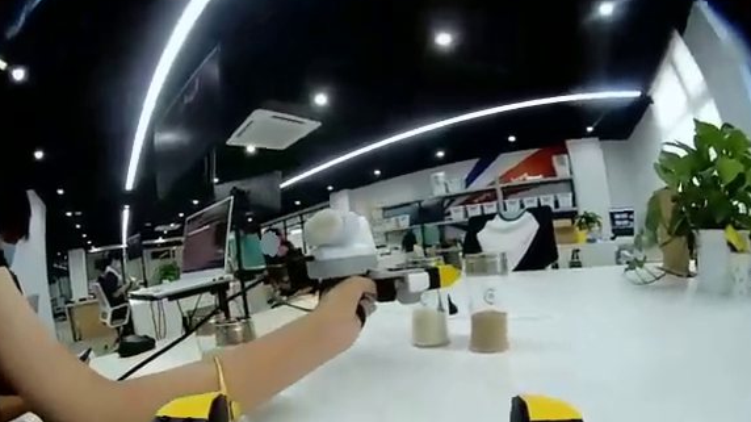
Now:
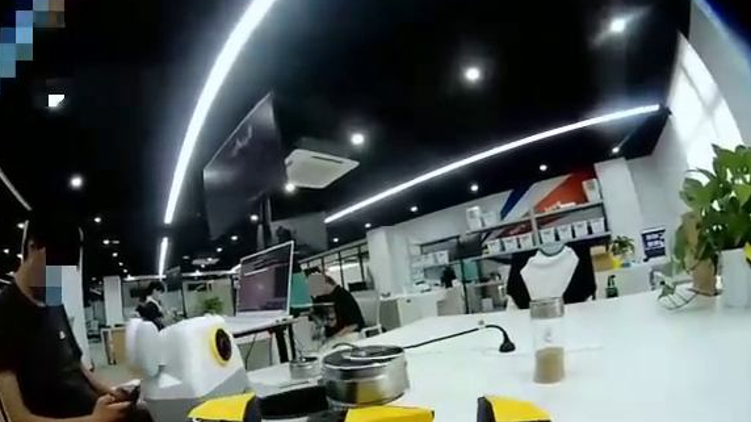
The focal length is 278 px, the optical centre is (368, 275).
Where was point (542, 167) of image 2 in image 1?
[511, 138]
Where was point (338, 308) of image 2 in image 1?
[290, 270]
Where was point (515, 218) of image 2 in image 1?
[480, 187]
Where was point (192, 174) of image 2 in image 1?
[152, 137]
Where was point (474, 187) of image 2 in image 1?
[440, 153]
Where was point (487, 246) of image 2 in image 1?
[450, 212]
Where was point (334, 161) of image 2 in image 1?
[295, 121]
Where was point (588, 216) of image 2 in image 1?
[556, 190]
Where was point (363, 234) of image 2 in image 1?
[325, 197]
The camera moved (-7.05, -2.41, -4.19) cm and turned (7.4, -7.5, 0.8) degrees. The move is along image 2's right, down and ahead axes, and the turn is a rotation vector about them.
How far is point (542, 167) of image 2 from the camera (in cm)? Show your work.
In image 1: (511, 138)
Lens distortion: too large to triangulate
Depth by eye ≈ 425.7 cm
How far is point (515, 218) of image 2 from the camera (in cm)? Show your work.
In image 1: (480, 187)
Lens distortion: too large to triangulate
Depth by eye ≈ 470.1 cm
